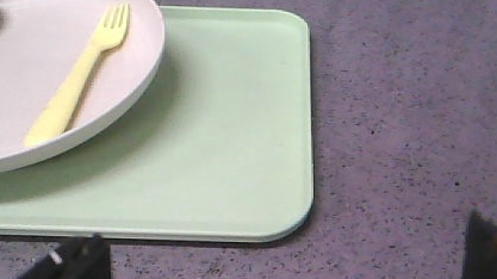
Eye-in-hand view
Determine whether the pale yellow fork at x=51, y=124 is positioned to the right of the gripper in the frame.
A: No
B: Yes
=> A
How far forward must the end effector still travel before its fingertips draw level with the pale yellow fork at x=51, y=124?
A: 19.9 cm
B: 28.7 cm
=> B
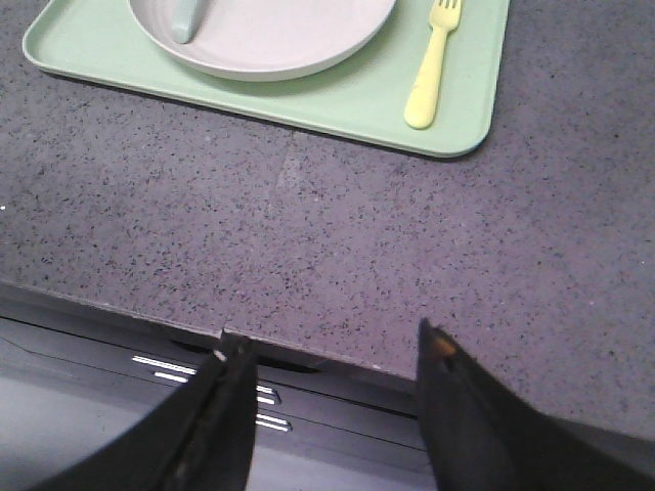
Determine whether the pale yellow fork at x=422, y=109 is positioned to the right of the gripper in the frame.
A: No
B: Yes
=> B
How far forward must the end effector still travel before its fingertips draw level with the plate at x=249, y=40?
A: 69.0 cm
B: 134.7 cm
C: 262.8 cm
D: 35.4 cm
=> D
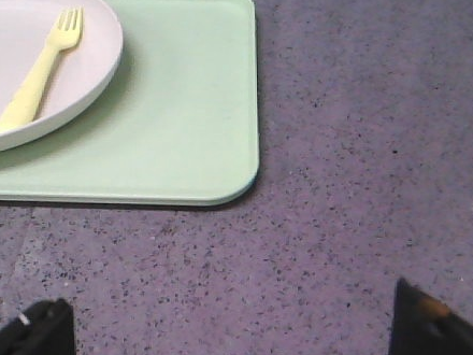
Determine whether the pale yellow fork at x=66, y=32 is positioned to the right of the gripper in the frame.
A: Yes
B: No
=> B
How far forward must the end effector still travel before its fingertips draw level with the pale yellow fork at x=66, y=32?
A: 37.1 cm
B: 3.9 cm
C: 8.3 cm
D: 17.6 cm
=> A
